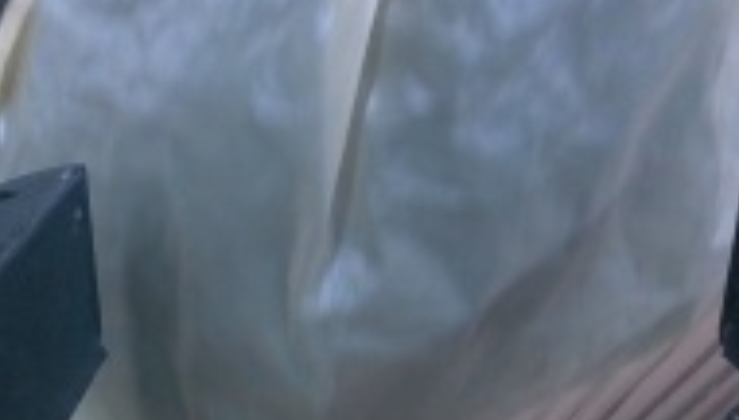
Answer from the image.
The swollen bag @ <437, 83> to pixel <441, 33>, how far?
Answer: 0.013 m
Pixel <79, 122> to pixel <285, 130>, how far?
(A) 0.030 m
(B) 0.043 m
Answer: (A)
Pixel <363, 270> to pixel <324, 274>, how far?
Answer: 0.006 m
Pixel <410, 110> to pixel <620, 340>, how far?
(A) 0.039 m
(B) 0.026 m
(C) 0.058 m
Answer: (C)
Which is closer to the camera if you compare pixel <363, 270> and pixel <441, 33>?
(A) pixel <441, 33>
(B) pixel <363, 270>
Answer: (A)
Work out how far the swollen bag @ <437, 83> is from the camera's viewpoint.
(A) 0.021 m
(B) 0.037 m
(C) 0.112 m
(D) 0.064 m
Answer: (C)
